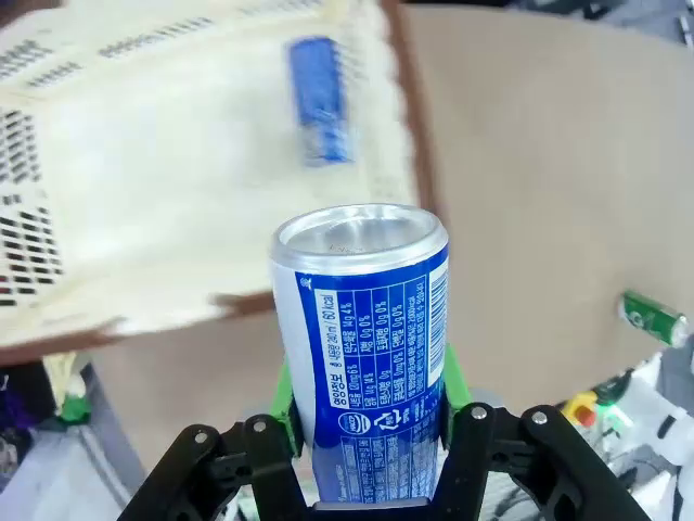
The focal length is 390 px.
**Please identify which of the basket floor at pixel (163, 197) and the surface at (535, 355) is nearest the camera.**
basket floor at pixel (163, 197)

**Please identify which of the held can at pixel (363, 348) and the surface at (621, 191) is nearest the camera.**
held can at pixel (363, 348)

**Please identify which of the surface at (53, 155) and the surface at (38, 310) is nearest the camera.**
surface at (38, 310)

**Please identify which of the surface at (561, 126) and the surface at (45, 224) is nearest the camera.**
surface at (45, 224)

